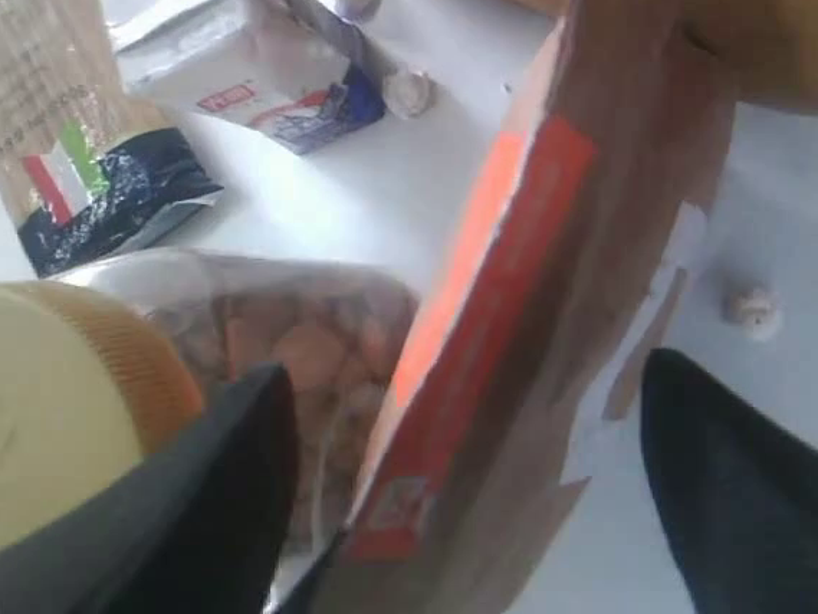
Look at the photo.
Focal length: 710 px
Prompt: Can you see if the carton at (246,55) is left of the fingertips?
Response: Yes.

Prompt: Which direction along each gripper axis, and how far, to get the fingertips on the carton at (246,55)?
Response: 0.054 m left, 0.051 m up, 0.096 m forward.

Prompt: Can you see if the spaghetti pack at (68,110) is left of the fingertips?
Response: Yes.

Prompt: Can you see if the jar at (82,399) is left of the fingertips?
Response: Yes.

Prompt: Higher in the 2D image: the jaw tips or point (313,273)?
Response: Point (313,273).

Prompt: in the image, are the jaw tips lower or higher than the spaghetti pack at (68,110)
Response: Lower.

